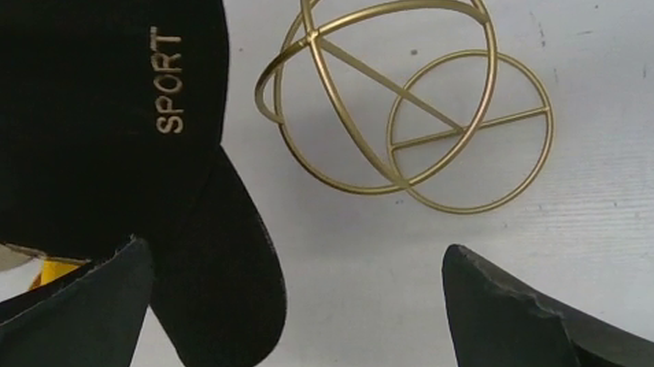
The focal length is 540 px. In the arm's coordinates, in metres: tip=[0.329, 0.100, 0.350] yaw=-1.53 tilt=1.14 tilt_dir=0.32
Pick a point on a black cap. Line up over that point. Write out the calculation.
Black cap: at (54, 41)
Going straight down, the gripper lands at: (520, 282)
Offset right in the image: about -0.108 m
Offset up in the image: about 0.085 m
Image right, in the arm's axes = (cos(yaw), sin(yaw)) = (cos(-1.53), sin(-1.53)) = (0.041, -0.999)
Image up, in the arm's axes = (-sin(yaw), cos(yaw)) = (0.999, 0.041)
Move = offset right * image right + offset up * image up = -0.108 * (0.041, -0.999) + 0.085 * (0.999, 0.041) = (0.080, 0.111) m
Goal = tip + move = (0.329, 0.100) + (0.080, 0.111) = (0.409, 0.211) m
Length of the move = sqrt(0.080^2 + 0.111^2) = 0.137 m
Lined up already (within 0.02 m)? 0.137 >= 0.02, so no
